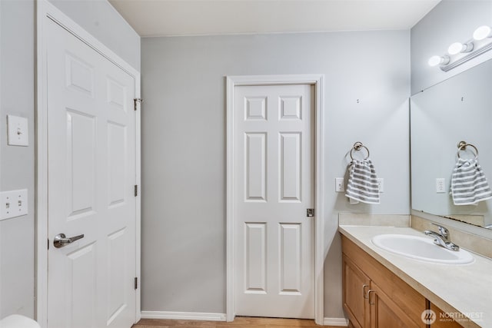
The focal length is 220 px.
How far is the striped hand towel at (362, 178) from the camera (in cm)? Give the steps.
Edges: (363, 159), (363, 203)
Real size ~ 33.6 cm
Size in the image = 203 - 159 = 44 px
Distance from the camera = focal length * real size / size in the image = 220 * 33.6 / 44 = 168.0 cm
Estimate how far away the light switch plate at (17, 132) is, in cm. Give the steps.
Edges: (17, 115), (17, 146)
Real size ~ 12.4 cm
Size in the image = 146 - 115 = 31 px
Distance from the camera = focal length * real size / size in the image = 220 * 12.4 / 31 = 88.0 cm
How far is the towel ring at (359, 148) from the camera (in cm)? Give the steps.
Edges: (349, 152), (369, 152)
Real size ~ 16.5 cm
Size in the image = 369 - 349 = 20 px
Distance from the camera = focal length * real size / size in the image = 220 * 16.5 / 20 = 181.5 cm
